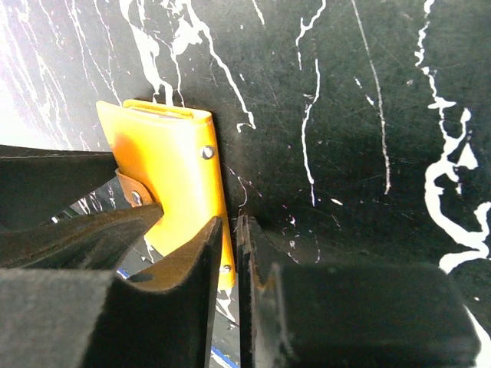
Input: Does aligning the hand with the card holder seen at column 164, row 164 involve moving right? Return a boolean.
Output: False
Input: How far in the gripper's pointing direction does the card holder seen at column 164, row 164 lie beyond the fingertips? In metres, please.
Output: Around 0.022 m
